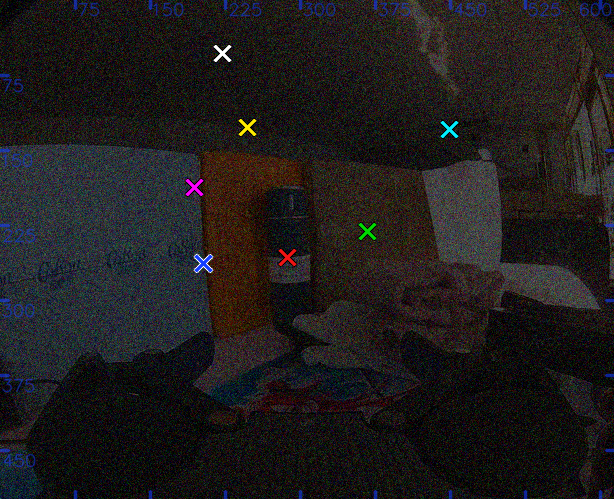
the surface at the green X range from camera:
56 cm
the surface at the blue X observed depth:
40 cm
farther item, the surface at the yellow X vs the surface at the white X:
The surface at the yellow X
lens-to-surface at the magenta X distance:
38 cm
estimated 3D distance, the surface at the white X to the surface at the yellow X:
218 cm
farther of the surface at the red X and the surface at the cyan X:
The surface at the cyan X
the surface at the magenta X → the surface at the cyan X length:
529 cm
